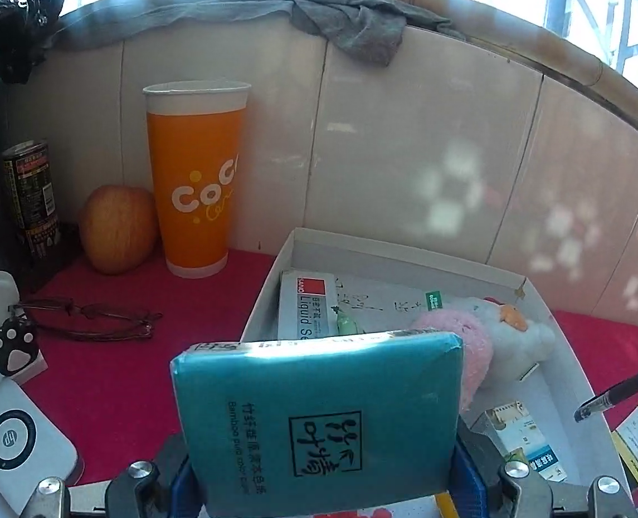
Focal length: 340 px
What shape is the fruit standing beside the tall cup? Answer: Roughly round
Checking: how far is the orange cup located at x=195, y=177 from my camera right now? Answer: 0.246 m
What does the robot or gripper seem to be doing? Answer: It seems to be holding a teal pack near an open white box, perhaps to put it in or take it out.
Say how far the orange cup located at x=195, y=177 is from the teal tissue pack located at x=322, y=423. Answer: 0.221 m
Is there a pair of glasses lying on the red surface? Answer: Yes, a pair of glasses is lying on the left side of the red surface.
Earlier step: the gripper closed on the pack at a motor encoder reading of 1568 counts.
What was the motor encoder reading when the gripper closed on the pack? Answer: 1568 counts
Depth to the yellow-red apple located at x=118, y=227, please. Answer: 0.262 m
